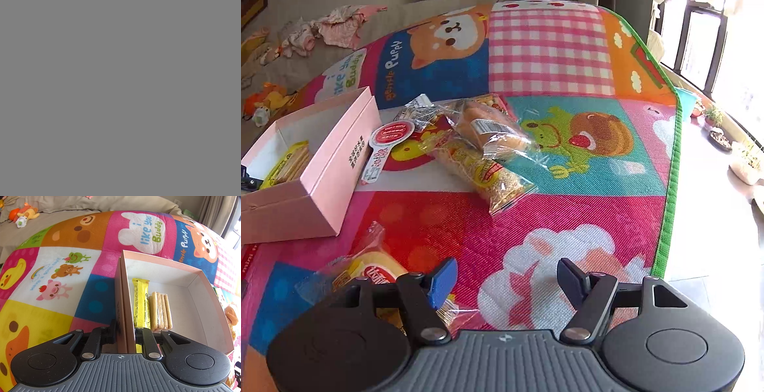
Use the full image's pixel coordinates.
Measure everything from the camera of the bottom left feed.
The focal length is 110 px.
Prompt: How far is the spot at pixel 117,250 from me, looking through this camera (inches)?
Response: About 11.0 in.

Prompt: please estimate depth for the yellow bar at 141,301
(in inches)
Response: About 7.0 in.

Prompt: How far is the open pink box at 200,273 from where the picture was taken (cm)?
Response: About 20.3 cm.

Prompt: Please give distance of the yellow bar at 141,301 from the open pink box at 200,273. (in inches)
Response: About 6.2 in.

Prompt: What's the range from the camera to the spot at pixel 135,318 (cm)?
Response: About 15.9 cm.

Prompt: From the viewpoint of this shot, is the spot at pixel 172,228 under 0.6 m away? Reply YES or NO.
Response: YES.

